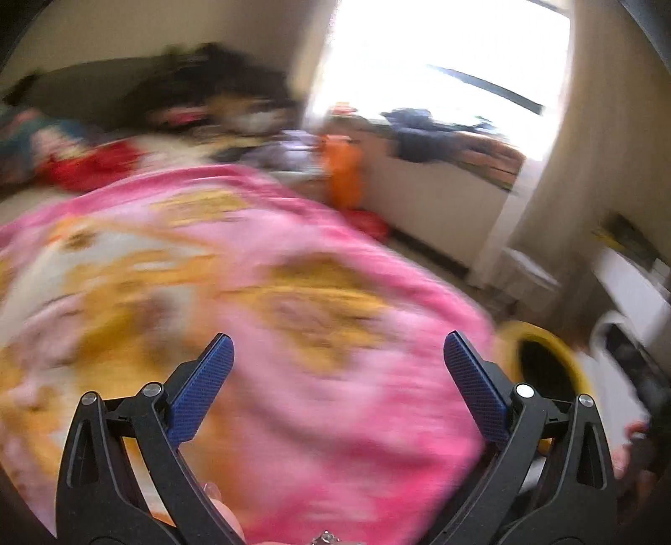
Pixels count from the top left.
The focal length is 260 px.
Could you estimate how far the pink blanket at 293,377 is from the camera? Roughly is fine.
23 centimeters
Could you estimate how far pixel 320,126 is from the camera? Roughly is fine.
171 centimeters
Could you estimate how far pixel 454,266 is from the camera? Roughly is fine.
157 centimeters
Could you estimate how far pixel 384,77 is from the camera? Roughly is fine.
174 centimeters
